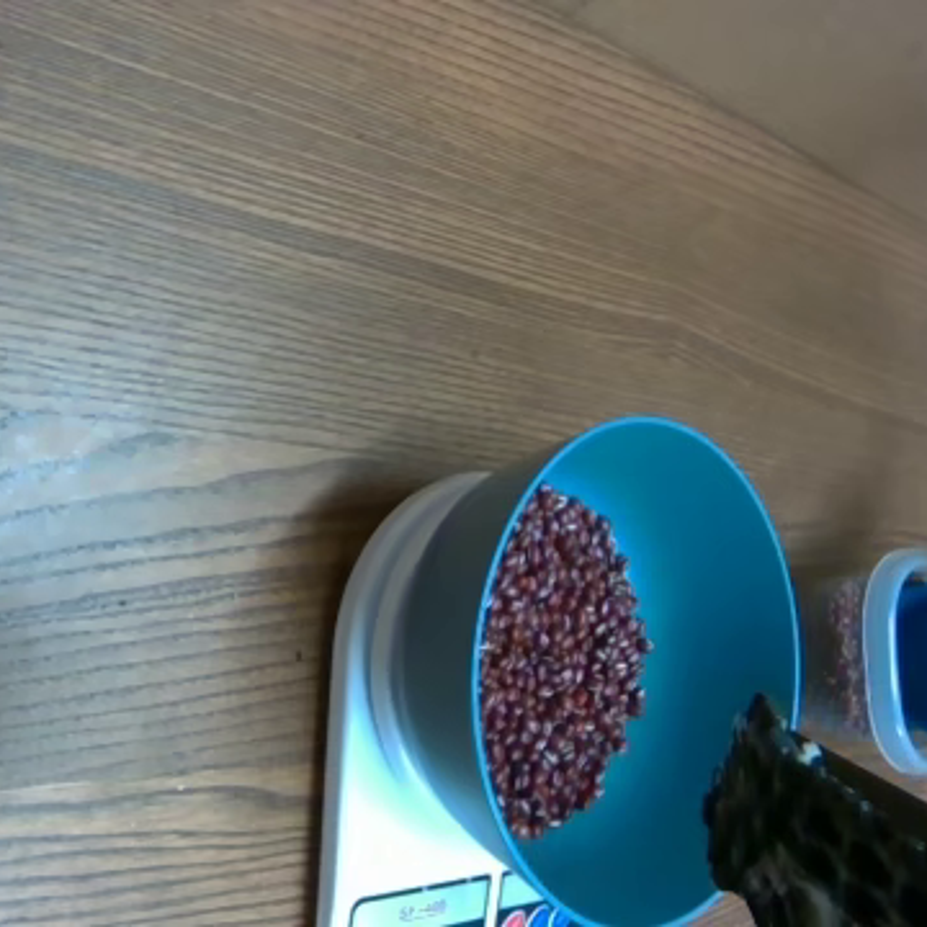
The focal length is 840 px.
Prompt: Up-down offset from the TCP line to the scale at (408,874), per the wrist camera? Use centimeters.
Response: down by 20.2 cm

Prompt: gripper to the bowl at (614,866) move?? left right up down fwd back
Use centimeters.
Response: right by 9.9 cm, then down by 18.8 cm, then forward by 13.4 cm

Prompt: How far does the arm still need to advance before the fingertips are even with the scale? Use centimeters.
Response: 14.2 cm

Prompt: Measure the sideways offset of the scale from the jaws. Use centimeters.
Response: right by 2.6 cm

